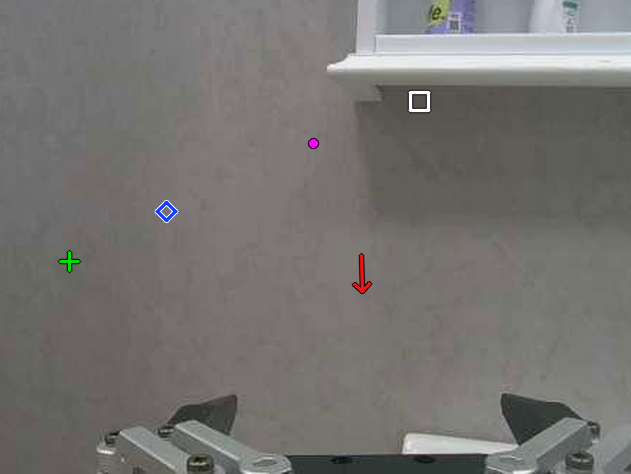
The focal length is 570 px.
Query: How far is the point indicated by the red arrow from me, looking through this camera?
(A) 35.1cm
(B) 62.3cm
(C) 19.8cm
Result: (B)
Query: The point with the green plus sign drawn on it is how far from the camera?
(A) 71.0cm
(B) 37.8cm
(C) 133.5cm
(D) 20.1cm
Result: (A)
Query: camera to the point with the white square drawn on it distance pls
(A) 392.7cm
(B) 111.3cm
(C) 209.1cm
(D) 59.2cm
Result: (D)
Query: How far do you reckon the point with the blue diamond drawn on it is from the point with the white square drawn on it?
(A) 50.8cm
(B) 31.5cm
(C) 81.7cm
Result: (B)
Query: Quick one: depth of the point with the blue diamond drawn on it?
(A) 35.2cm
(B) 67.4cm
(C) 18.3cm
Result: (B)
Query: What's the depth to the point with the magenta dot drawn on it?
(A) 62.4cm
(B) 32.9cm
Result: (A)
